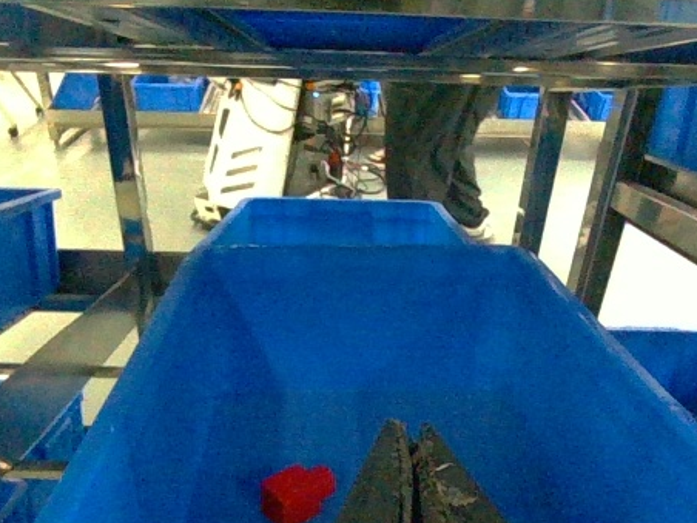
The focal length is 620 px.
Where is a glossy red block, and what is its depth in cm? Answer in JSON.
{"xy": [298, 492], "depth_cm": 48.0}
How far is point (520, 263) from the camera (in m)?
0.580
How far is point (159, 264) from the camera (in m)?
1.065
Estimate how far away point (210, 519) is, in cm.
48.7
